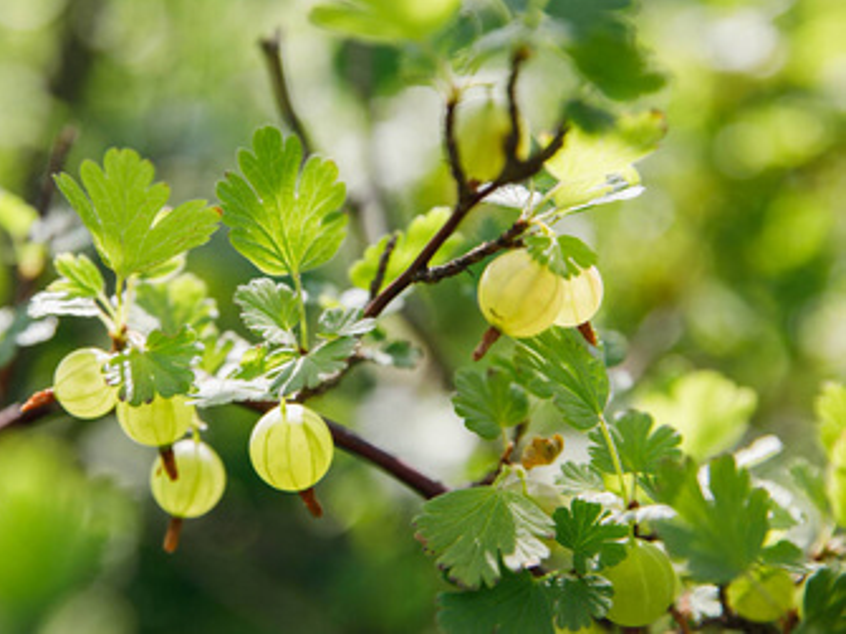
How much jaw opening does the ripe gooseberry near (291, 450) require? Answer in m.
0.015 m

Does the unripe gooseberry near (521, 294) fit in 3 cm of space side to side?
Yes

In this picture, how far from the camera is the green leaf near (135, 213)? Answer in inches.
8.1 in

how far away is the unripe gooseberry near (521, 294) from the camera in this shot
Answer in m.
0.196 m

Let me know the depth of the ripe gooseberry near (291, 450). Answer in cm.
20.0 cm

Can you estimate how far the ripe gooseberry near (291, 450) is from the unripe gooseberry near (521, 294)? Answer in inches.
1.9 in

